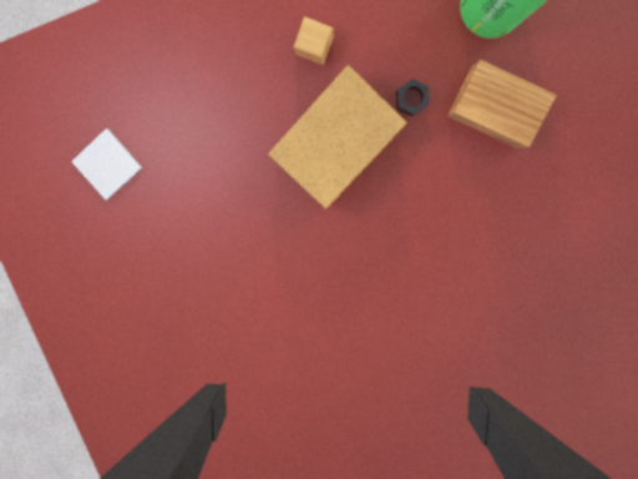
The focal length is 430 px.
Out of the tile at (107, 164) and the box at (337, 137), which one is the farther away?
Comparing the tile at (107, 164) with the box at (337, 137), the object at greater depth is the tile.

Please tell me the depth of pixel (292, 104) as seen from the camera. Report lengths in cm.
The camera depth at pixel (292, 104) is 38.3 cm.

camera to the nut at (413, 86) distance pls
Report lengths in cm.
From the viewpoint of this photo, the nut at (413, 86) is 36.6 cm away.

